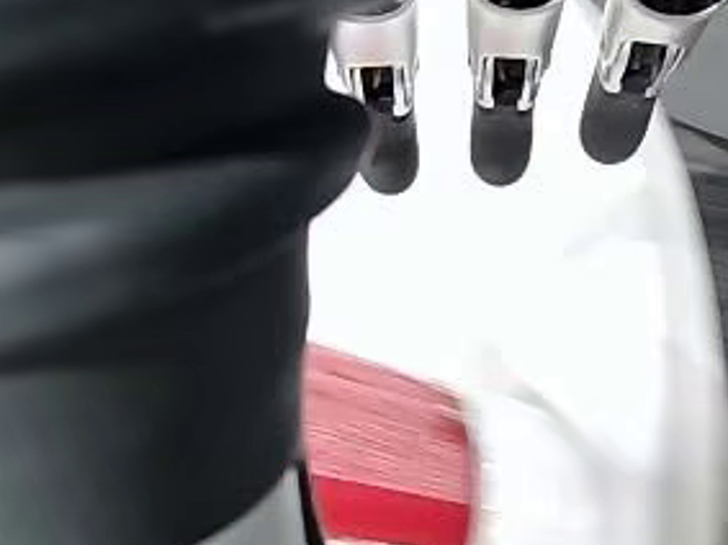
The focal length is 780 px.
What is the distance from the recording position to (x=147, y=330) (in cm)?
5.8

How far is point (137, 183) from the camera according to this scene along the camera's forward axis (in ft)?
0.18

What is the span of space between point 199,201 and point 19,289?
12mm

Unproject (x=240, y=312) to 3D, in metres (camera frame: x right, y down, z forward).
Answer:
(-0.009, 0.003, 0.062)

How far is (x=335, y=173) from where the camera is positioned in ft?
0.21

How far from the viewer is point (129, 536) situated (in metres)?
0.06

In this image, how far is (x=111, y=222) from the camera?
53 mm

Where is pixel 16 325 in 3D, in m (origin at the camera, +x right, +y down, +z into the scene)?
(-0.022, 0.003, 0.054)

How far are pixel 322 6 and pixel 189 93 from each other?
0.01m

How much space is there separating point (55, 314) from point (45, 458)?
12 mm

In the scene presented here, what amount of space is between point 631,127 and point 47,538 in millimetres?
120

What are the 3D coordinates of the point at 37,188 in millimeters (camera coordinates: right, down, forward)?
(-21, -5, 52)

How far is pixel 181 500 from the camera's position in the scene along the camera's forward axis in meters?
0.07

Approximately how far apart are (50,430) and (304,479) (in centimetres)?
2.8

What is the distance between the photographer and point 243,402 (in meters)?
0.07

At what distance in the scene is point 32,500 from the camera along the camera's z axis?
6.1cm

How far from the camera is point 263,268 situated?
6.2cm
